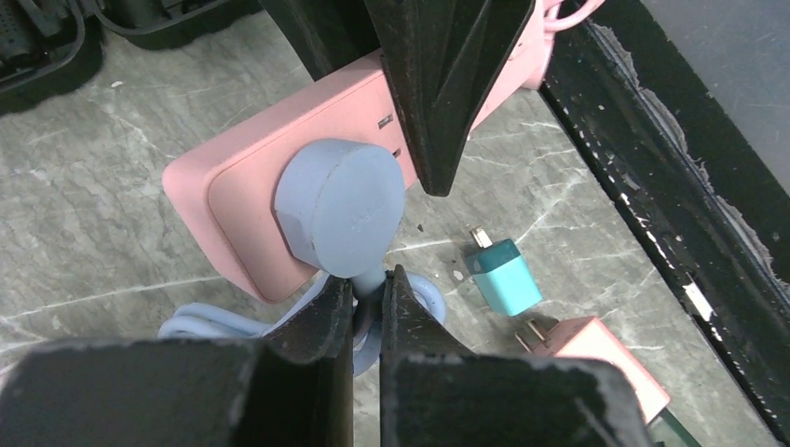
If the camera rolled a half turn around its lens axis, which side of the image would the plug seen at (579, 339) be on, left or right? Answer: left
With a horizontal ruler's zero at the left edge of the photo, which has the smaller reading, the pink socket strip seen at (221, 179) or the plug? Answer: the pink socket strip
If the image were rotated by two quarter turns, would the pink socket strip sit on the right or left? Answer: right
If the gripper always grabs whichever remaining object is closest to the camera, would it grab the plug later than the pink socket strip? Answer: yes
